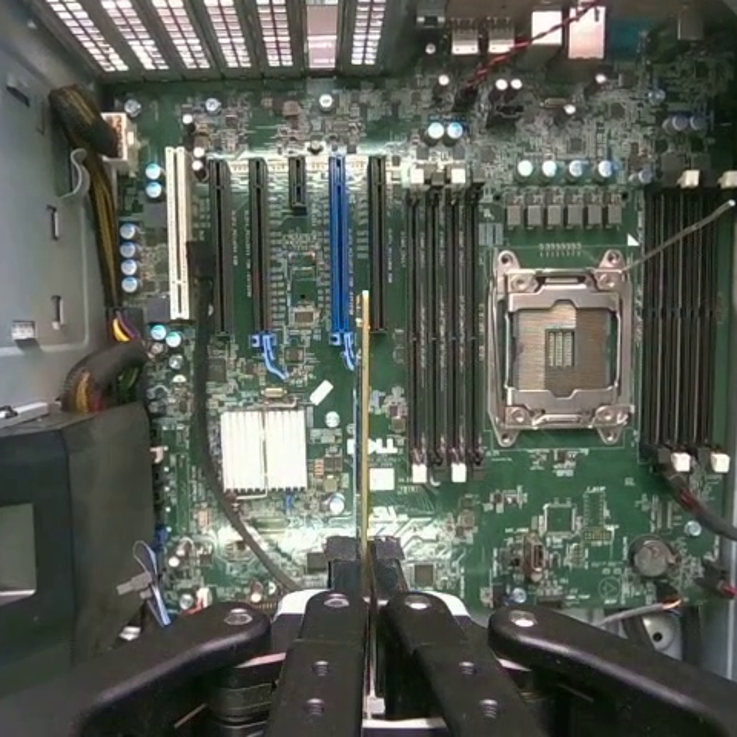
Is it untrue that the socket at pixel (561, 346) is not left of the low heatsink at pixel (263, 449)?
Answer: no
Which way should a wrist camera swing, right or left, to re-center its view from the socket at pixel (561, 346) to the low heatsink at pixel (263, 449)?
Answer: left
